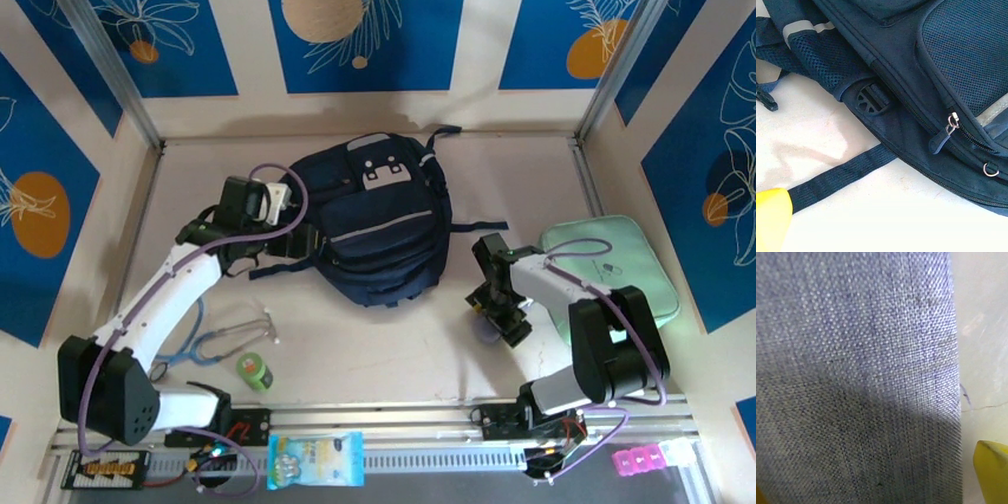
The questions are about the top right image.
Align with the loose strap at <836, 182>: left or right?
Left, that's it.
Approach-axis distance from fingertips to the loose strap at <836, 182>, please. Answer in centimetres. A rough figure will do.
12 cm or so.
